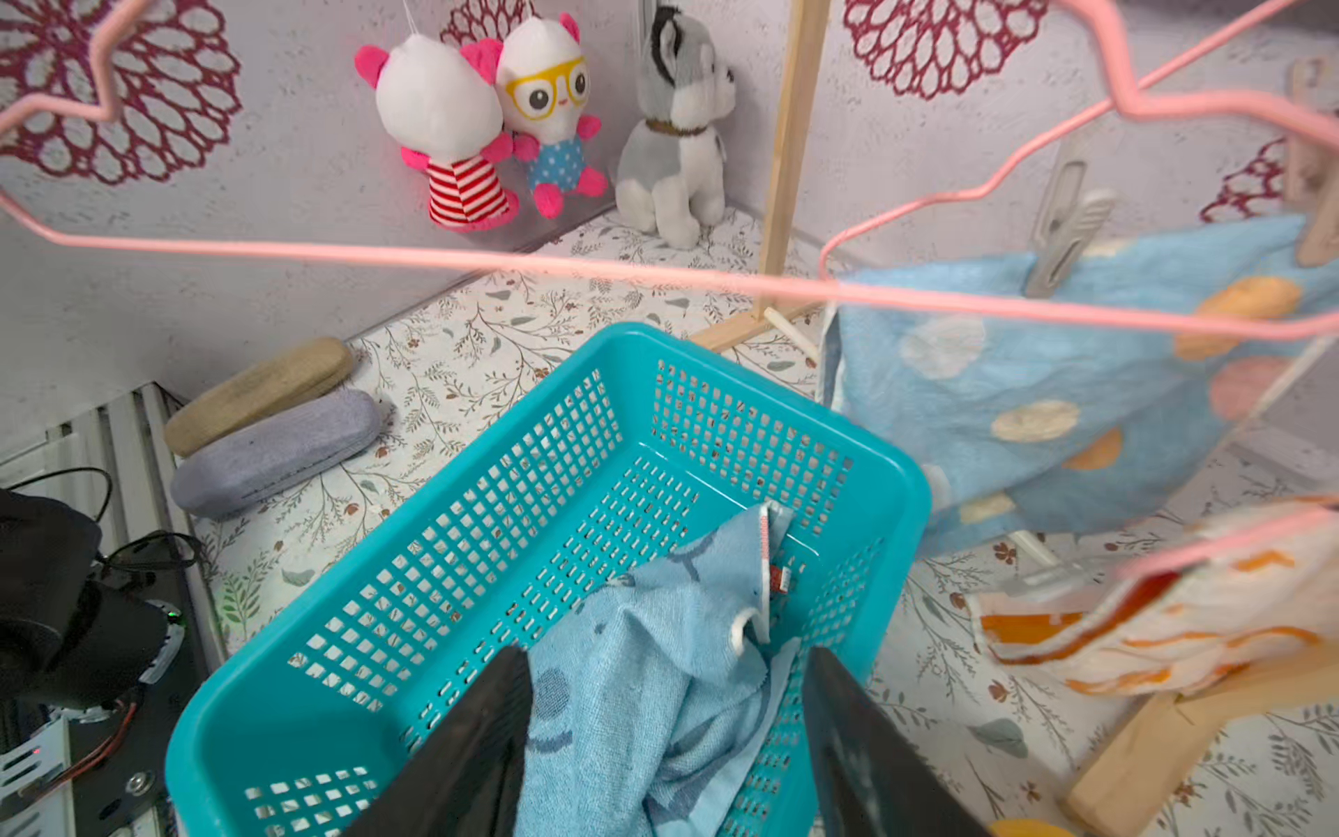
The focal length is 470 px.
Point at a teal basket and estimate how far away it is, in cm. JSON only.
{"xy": [653, 437], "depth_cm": 42.8}
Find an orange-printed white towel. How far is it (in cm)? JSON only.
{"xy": [1174, 629], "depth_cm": 18.5}
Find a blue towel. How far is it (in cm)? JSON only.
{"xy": [657, 690], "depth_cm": 26.6}
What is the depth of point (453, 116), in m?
0.495
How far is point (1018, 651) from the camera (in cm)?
27.9
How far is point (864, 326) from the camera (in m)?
0.257
